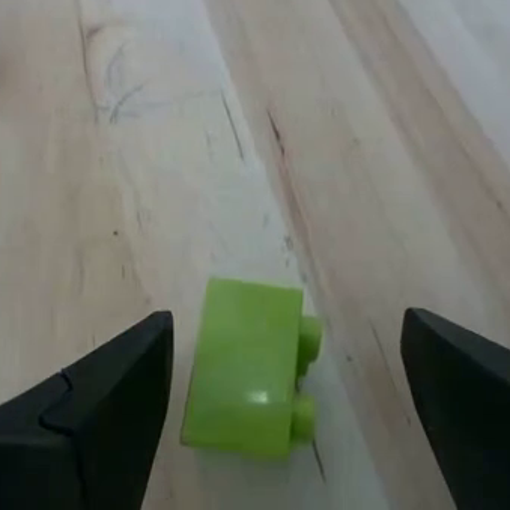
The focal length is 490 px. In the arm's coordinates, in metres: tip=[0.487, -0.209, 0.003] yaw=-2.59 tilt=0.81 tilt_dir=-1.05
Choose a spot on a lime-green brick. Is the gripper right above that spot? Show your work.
Lime-green brick: at (242, 372)
Spot straight below the gripper: (291, 329)
Offset right in the picture ≈ -0.011 m
Offset up in the picture ≈ -0.012 m
Picture right, in the arm's axes = (cos(yaw), sin(yaw)) = (cos(-2.59), sin(-2.59)) = (-0.852, -0.524)
Picture up, in the arm's axes = (-sin(yaw), cos(yaw)) = (0.524, -0.852)
Move = offset right · picture right + offset up · picture up = -0.011 · (-0.852, -0.524) + (-0.012) · (0.524, -0.852) = (0.003, 0.016) m
Goal = tip + move = (0.487, -0.209) + (0.003, 0.016) = (0.490, -0.193) m
Length of the move = √(0.003² + 0.016²) = 0.016 m
Lined up (within 0.02 m)? 0.016 < 0.02, so yes
